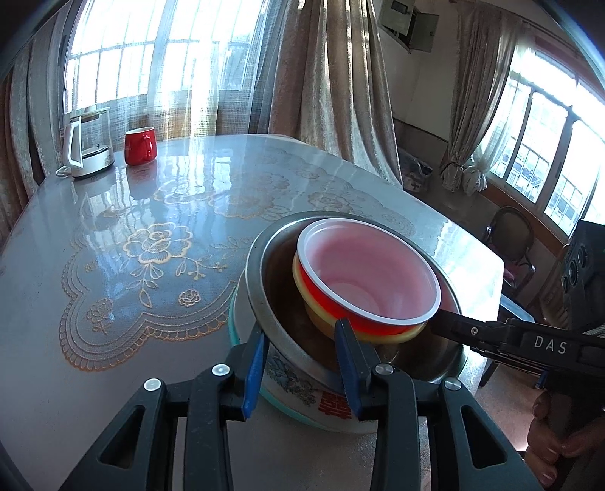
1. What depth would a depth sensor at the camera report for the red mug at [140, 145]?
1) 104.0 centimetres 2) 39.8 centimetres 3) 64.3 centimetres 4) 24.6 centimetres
2
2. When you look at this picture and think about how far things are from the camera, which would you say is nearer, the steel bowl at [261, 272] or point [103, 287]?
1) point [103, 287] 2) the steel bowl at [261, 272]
2
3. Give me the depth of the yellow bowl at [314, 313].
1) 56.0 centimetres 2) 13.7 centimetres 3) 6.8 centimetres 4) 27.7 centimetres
2
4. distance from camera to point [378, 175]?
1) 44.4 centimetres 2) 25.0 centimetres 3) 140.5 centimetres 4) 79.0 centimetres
3
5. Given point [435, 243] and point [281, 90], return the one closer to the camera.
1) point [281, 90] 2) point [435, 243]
2
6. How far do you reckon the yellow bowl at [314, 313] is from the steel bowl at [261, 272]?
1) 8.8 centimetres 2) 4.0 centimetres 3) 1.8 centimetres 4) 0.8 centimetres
2
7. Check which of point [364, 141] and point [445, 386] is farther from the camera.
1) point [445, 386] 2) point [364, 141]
2
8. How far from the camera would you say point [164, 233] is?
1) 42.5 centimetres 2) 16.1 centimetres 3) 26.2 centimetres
3
